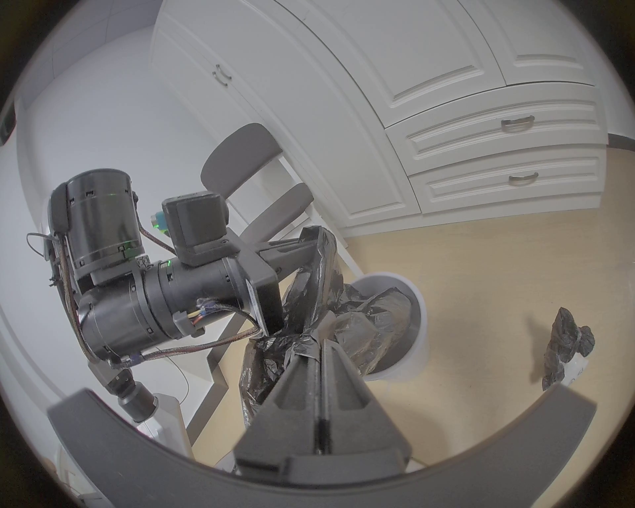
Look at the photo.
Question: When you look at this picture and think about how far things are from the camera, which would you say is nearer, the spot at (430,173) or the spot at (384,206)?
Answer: the spot at (430,173)

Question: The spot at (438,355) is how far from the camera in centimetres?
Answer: about 35.2 centimeters

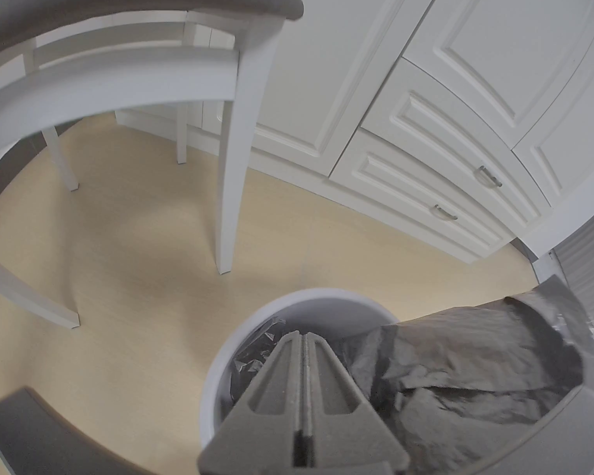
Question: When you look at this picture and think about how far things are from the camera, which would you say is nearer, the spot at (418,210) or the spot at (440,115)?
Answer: the spot at (440,115)

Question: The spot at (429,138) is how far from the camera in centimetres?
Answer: about 40.4 centimeters

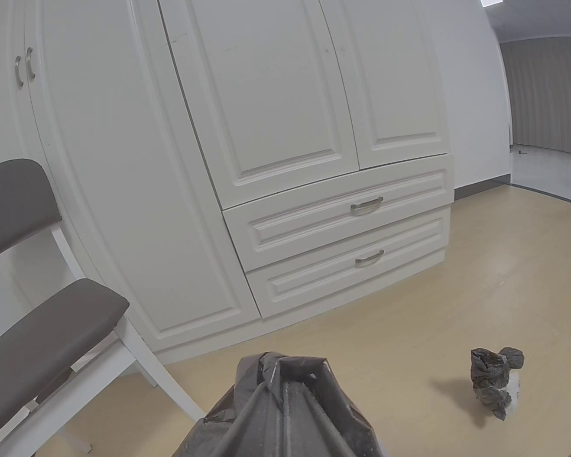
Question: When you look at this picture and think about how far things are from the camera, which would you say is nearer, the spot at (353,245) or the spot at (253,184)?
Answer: the spot at (253,184)

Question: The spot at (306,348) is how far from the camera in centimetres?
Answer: about 62.0 centimeters

